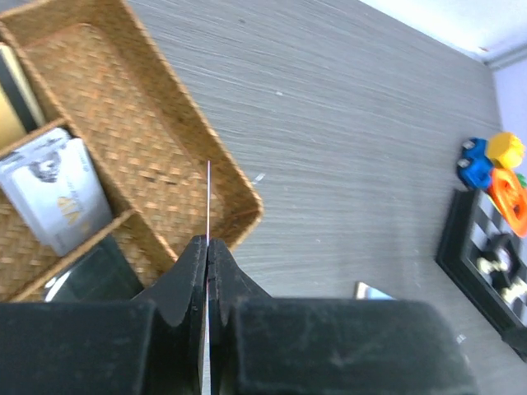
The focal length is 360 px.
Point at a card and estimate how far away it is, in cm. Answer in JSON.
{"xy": [58, 183], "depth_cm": 26.4}
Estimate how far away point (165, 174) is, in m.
0.35
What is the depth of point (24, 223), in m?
0.29
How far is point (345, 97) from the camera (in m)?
0.52
